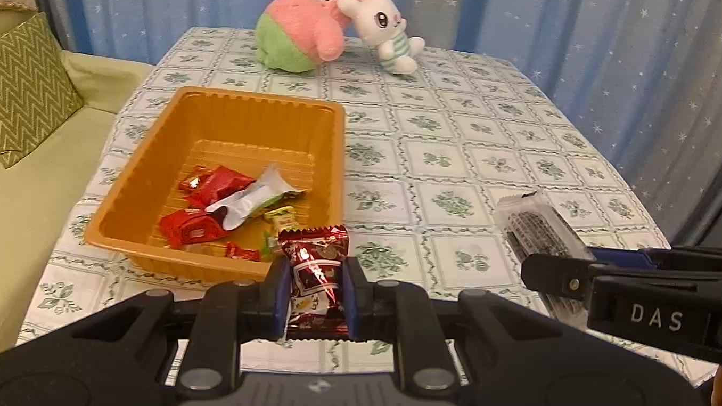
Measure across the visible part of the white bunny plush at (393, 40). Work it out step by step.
Physical size: about 16.0 cm
Endpoints: (361, 0), (416, 69)
Size in pixels = sqrt((416 - 361)^2 + (69 - 0)^2) = 88 px
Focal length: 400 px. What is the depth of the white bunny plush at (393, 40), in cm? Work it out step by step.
Distance from the camera = focal length * physical size / size in pixels = 400 * 16.0 / 88 = 72.7 cm
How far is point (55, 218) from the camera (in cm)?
80.2
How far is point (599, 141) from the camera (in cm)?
96.6
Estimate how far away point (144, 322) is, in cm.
7.8
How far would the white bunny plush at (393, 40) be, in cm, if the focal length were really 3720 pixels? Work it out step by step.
Distance from the camera = focal length * physical size / size in pixels = 3720 * 16.0 / 88 = 676.4 cm
